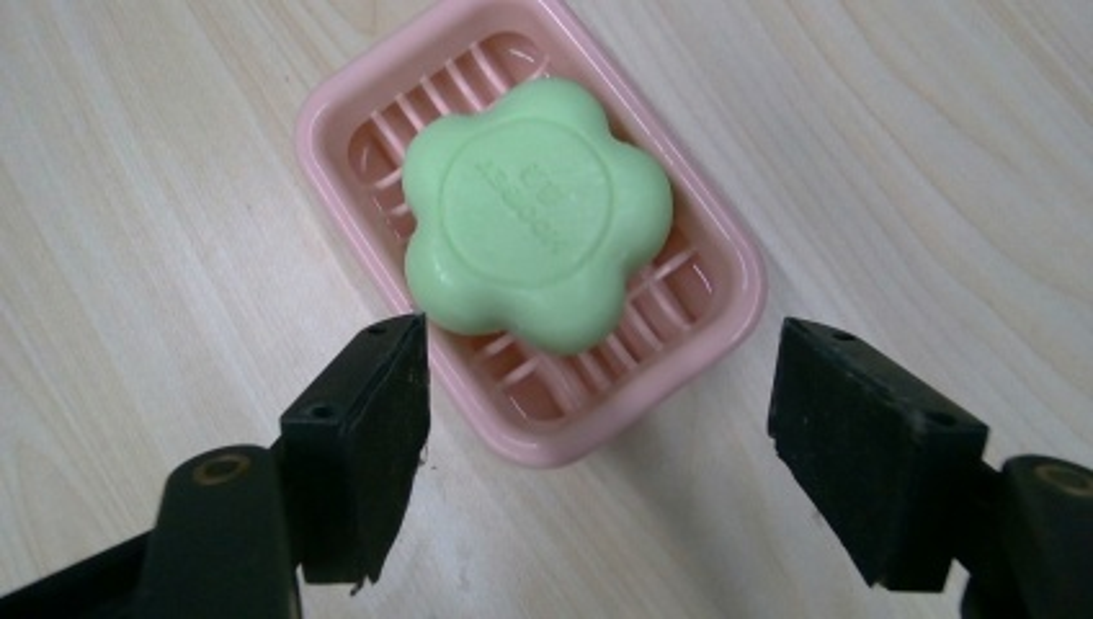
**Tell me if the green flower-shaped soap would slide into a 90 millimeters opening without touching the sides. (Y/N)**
Y.

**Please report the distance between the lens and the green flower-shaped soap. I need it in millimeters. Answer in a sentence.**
The distance between the lens and the green flower-shaped soap is 125 millimeters.

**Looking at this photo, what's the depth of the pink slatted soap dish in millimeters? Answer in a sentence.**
The picture puts the pink slatted soap dish at a depth of 142 millimeters.

